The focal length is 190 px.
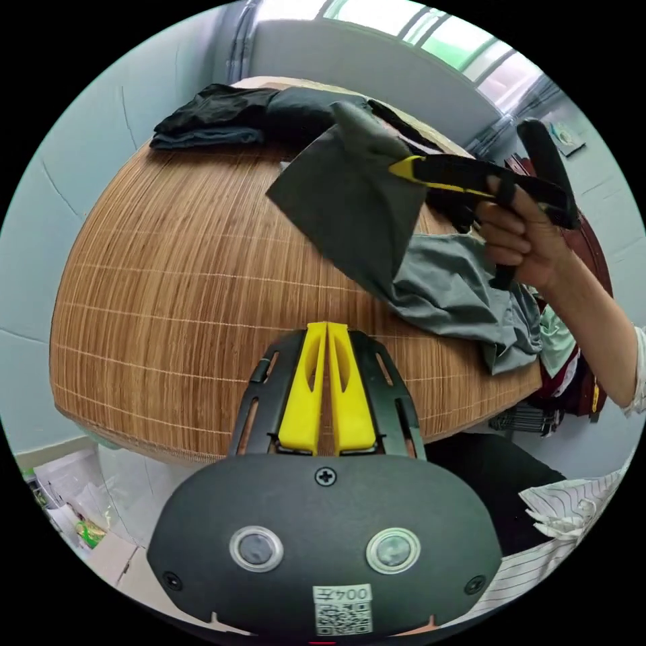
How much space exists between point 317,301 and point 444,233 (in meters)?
0.42

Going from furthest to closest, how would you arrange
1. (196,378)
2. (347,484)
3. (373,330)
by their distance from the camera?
(373,330) → (196,378) → (347,484)

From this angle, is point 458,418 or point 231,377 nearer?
point 231,377

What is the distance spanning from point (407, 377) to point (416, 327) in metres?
0.10

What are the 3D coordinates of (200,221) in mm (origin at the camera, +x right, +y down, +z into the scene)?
(-218, -187, 255)

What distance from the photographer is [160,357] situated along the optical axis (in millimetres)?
205

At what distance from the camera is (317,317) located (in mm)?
278

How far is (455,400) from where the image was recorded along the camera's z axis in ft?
1.06

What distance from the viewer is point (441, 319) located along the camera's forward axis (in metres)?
0.34

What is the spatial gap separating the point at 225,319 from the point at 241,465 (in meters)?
0.23

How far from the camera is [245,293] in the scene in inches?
10.09

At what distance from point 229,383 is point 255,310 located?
0.11 metres

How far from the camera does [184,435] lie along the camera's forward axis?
0.637ft

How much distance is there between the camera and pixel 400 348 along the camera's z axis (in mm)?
307

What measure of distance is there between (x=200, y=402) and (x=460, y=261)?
596mm

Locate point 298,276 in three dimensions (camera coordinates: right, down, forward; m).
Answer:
(-0.043, -0.080, 0.283)

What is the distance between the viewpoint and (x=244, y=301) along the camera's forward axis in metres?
0.25

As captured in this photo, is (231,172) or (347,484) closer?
(347,484)

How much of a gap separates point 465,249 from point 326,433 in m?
0.54

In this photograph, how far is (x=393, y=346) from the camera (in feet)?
1.00

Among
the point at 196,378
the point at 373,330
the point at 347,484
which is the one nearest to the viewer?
the point at 347,484

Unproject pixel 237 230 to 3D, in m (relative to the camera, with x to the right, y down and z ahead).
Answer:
(-0.148, -0.163, 0.270)
